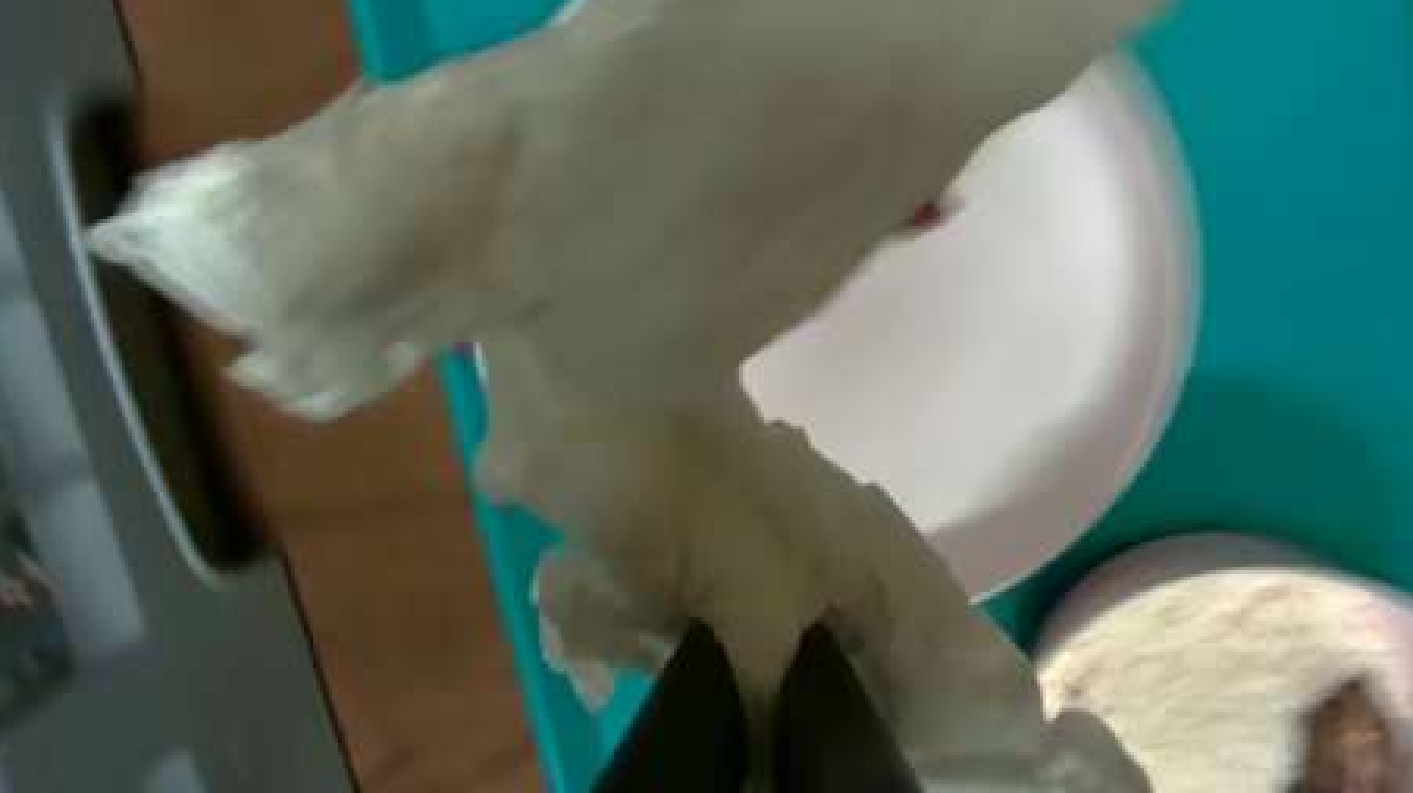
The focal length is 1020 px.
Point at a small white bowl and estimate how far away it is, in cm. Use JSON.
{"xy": [975, 380], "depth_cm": 27.9}
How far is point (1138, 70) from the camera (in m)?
0.258
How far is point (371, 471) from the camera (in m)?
0.324
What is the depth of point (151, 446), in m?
0.299
